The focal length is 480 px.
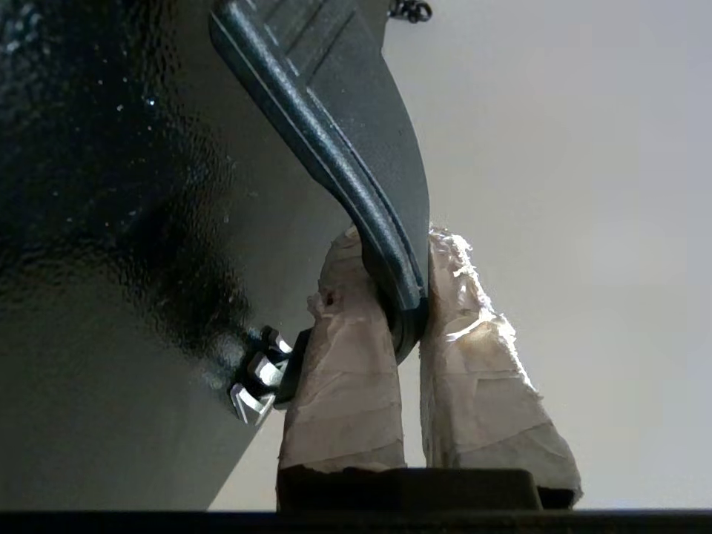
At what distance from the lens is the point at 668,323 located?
0.371 metres

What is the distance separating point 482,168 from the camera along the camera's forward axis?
14.56 inches

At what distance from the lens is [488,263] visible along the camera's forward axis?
385mm

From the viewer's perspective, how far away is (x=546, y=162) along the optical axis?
0.358 metres

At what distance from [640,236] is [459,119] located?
165 mm

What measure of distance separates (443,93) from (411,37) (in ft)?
0.165

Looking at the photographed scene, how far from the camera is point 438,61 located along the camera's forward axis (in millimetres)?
365

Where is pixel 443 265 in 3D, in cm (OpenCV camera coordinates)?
(1.9, 0.0, 10.8)

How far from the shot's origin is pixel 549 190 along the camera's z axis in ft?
1.181

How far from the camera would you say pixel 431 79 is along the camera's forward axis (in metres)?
0.369

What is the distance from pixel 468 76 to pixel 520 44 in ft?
0.136

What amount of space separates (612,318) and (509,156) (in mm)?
150

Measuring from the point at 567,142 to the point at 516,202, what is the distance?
5.6 centimetres

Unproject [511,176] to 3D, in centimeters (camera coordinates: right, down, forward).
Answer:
(11.8, -6.9, 36.5)

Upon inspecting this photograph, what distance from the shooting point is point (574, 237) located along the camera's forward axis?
36.2 cm

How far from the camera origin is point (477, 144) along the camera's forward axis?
368 millimetres

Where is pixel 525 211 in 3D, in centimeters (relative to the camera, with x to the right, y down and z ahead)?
(13.0, -4.3, 36.7)

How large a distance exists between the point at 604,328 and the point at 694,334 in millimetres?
72
